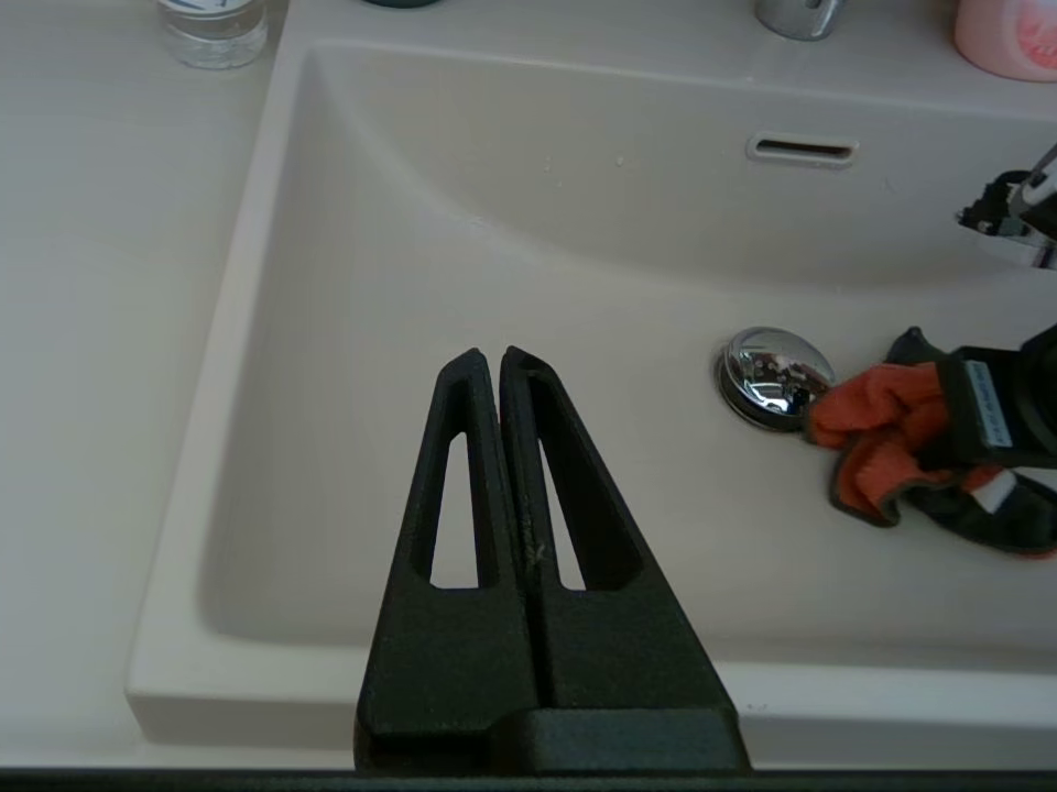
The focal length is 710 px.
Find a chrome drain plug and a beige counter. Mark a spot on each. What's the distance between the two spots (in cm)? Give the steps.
Chrome drain plug: at (772, 369), depth ≈ 42.7 cm
Beige counter: at (0, 331), depth ≈ 32.7 cm
Offset across the image ≈ 40.8 cm
Depth offset = 42.7 − 32.7 = 10.0 cm
Total distance = √(offset across the image² + depth offset²) = √(40.8² + 10.0²) = 42.0 cm
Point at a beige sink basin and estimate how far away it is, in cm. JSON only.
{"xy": [494, 253], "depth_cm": 45.2}
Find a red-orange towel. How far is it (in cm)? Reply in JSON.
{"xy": [882, 422], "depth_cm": 38.4}
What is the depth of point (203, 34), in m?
0.42
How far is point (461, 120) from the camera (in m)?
0.41
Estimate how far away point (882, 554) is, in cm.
38.4
